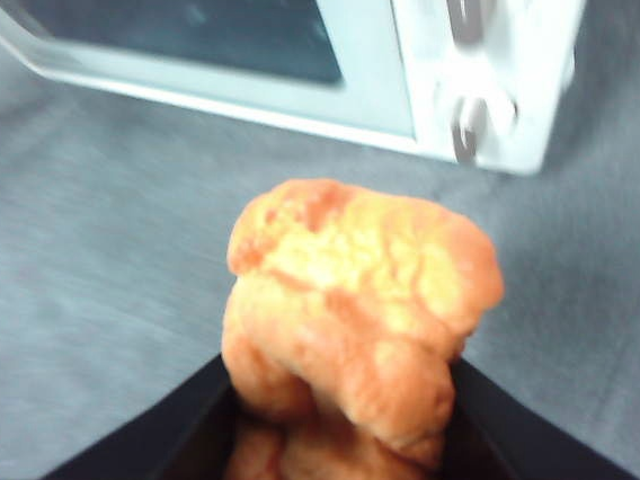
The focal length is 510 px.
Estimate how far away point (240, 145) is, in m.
0.356
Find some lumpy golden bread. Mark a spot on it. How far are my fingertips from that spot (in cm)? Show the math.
Where the fingertips would meet: at (338, 345), depth: about 12.3 cm
Lumpy golden bread: at (364, 287), depth: about 9.3 cm
Forward = object depth - fingertip depth = 9.3 - 12.3 = -3.0 cm
Right of the fingertips: about 0.4 cm
Down from the fingertips: about -1.8 cm
Straight-line distance = sqrt(forward^2 + right^2 + down^2) = sqrt((-3.0)^2 + 0.4^2 + (-1.8)^2) = 3.5 cm
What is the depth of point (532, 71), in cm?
19.7
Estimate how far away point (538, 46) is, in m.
0.184
